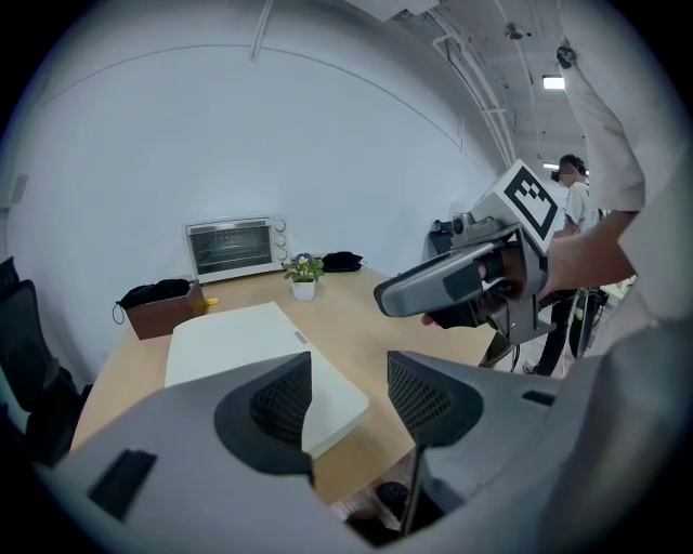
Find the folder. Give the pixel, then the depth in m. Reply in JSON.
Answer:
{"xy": [244, 347], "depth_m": 0.226}

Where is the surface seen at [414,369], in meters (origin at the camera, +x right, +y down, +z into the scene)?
(0.031, 0.046, 0.068)

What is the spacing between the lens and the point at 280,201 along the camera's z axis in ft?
2.787

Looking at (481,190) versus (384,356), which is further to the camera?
(481,190)

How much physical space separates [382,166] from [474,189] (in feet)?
7.377

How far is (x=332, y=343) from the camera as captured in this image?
0.336m

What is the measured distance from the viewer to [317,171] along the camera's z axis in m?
0.902

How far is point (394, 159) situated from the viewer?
3.888 feet

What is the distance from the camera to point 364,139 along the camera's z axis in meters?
0.983

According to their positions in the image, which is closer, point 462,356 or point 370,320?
point 462,356

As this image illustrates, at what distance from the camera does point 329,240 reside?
1104 millimetres

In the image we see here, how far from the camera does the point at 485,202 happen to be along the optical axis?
110 mm

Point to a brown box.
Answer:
(160,308)

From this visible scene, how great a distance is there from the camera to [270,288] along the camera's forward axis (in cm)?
57.5

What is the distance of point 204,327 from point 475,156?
146.52 inches

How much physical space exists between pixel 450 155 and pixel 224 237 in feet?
8.278

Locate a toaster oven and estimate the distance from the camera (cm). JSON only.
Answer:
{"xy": [230, 248], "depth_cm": 57.3}

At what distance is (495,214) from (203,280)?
833mm

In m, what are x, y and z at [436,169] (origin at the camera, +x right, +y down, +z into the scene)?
(1.002, -1.189, 1.532)

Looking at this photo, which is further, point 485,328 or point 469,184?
point 469,184
